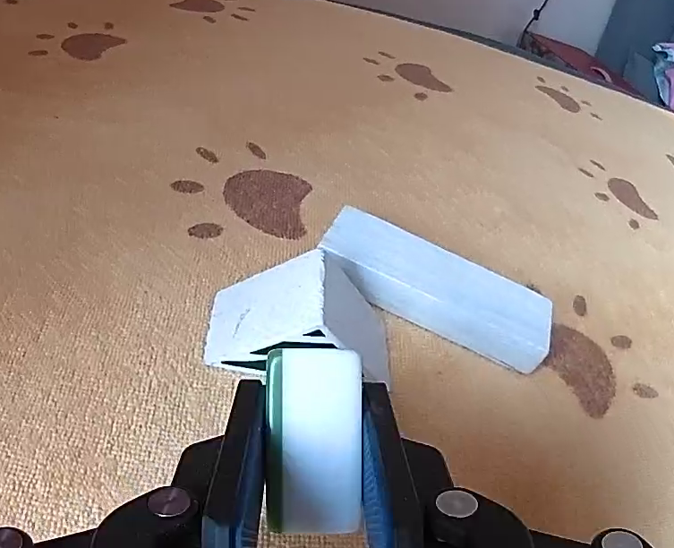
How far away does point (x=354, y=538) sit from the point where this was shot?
Seen from the camera, point (x=354, y=538) lies at a depth of 132 millimeters.
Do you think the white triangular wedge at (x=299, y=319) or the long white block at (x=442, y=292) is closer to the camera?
The nearer to the camera, of the white triangular wedge at (x=299, y=319) and the long white block at (x=442, y=292), is the white triangular wedge.
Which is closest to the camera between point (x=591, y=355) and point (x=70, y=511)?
When point (x=591, y=355) and point (x=70, y=511) are compared by distance to the camera, the closer is point (x=70, y=511).
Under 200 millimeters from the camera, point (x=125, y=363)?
Yes
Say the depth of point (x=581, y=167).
The depth of point (x=581, y=167) is 329 millimeters.
